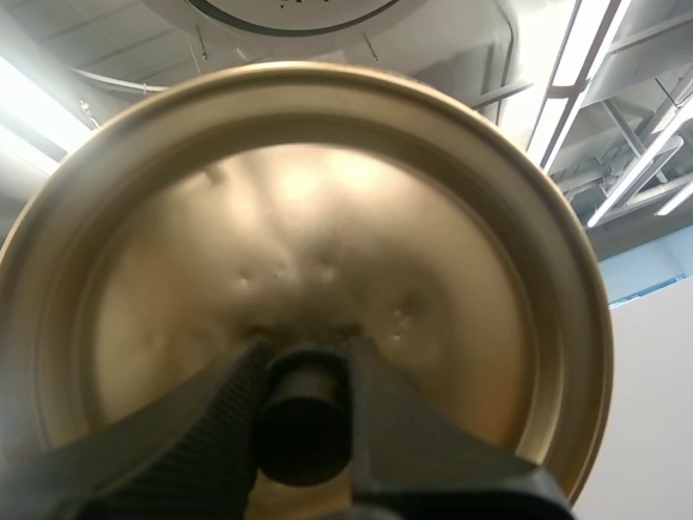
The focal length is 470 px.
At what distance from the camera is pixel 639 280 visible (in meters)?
4.393

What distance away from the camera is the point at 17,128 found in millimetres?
1524

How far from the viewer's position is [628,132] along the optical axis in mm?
3263

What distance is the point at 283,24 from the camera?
102.4cm

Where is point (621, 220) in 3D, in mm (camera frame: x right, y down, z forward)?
(2798, -402, 4599)

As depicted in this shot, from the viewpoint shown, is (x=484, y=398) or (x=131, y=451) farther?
(x=484, y=398)

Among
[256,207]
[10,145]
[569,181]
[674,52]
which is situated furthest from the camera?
[569,181]

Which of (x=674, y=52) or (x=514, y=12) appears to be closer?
(x=514, y=12)

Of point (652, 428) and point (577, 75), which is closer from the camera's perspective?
point (652, 428)

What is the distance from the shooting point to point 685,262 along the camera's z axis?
4352 millimetres

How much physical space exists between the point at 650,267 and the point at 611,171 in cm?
120.5

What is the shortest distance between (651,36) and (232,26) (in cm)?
188.3

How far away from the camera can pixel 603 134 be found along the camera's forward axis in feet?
11.345

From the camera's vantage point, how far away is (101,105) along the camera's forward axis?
1.922m

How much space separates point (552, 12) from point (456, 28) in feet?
1.280

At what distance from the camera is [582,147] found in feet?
11.600

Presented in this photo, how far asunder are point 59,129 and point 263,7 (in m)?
0.965

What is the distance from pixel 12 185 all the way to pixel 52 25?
2.522 feet

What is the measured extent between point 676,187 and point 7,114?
16.171 ft

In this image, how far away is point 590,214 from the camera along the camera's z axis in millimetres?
4353

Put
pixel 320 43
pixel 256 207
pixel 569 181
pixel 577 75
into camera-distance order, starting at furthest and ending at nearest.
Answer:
pixel 569 181
pixel 577 75
pixel 320 43
pixel 256 207

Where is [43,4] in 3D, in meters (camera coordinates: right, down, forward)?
(-1.125, -0.954, 1.742)

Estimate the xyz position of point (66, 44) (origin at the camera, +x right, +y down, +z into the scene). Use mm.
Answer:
(-1133, -874, 1893)
